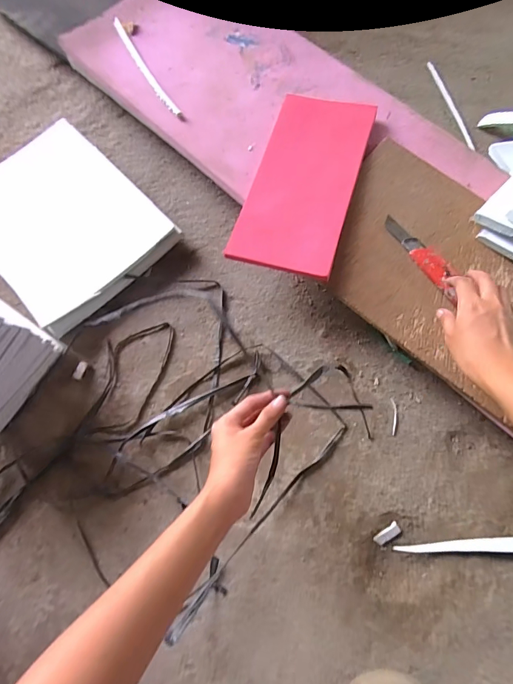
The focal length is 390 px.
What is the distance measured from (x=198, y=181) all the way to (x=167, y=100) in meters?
0.120

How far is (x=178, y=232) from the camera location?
21.44 inches

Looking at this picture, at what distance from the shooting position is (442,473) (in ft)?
1.541

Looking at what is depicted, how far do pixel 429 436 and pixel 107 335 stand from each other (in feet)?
1.449

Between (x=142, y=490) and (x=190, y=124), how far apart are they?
506 millimetres

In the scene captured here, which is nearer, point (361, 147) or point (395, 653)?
point (395, 653)

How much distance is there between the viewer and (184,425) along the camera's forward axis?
502 mm

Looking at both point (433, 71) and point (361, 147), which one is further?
point (433, 71)

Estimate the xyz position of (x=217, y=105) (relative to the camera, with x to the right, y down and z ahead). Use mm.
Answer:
(-57, -351, 577)

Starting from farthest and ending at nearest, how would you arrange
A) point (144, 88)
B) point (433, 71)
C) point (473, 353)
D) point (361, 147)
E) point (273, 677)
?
point (433, 71) > point (144, 88) > point (361, 147) > point (273, 677) > point (473, 353)

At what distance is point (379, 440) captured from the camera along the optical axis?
0.486m

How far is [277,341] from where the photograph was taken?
1.731ft

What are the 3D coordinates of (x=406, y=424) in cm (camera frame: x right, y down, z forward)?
(18.9, 10.3, 49.0)

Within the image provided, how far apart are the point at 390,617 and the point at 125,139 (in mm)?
759

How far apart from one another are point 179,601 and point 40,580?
0.275 metres

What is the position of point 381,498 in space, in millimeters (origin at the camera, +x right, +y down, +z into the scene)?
(149, 187, 466)

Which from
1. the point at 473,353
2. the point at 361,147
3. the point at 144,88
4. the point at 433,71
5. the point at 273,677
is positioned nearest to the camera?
the point at 473,353

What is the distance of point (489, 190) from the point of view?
0.505 m

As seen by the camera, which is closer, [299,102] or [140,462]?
[140,462]

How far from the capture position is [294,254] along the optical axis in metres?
0.478

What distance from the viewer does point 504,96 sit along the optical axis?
0.634 meters

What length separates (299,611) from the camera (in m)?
0.434

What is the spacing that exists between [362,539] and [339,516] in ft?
0.115
